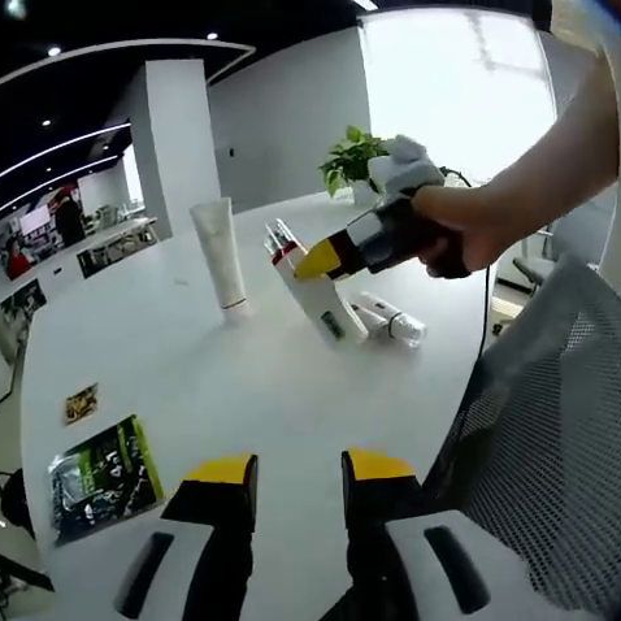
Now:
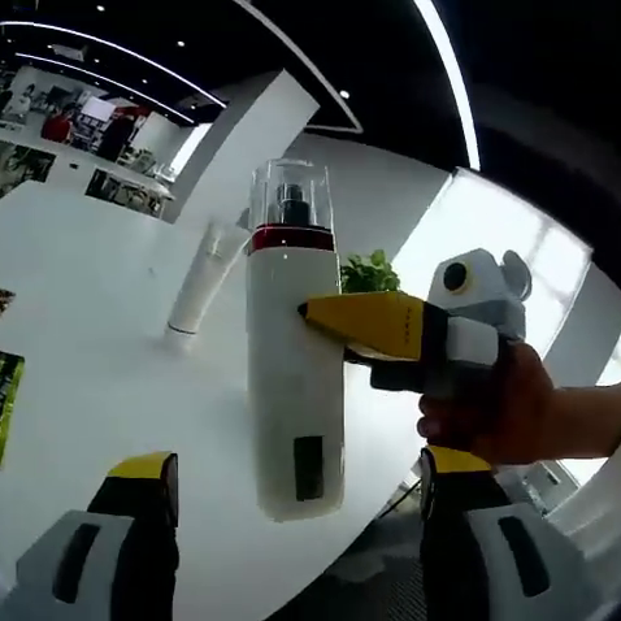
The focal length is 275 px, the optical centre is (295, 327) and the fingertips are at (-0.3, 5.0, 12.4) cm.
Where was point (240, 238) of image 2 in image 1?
[225, 204]
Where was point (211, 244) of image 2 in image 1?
[206, 228]
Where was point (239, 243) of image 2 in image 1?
[227, 208]
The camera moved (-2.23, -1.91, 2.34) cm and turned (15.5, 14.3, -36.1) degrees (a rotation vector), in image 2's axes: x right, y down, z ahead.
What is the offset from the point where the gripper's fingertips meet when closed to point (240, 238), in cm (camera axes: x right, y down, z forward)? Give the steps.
Same point in image 1: (225, 204)
Lens distortion: too large to triangulate
Estimated depth ≈ 32.4 cm
Right of the camera ≈ -6.8 cm
Down from the camera ≈ -11.1 cm
From the fingertips = (right, down, depth) - fingertips = (-6.8, -11.1, 32.4) - (-0.3, 5.0, 12.4) = (-6.5, -16.1, 20.0) cm
Between the fingers? no
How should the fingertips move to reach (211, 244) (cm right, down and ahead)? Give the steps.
Same point in image 1: (206, 228)
Lens distortion: too large to triangulate
Estimated depth ≈ 30.6 cm
Right of the camera ≈ -10.1 cm
Down from the camera ≈ -9.9 cm
From the fingertips = (right, down, depth) - fingertips = (-10.1, -9.9, 30.6) - (-0.3, 5.0, 12.4) = (-9.8, -14.9, 18.2) cm
Between the fingers? no
